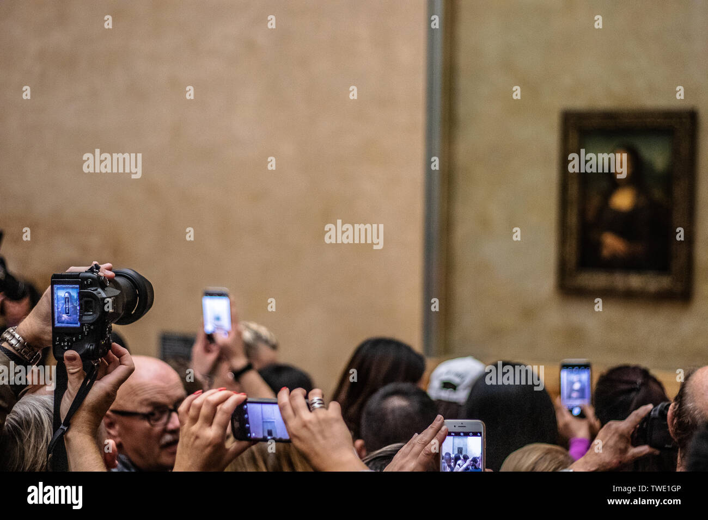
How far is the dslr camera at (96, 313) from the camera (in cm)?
398.0
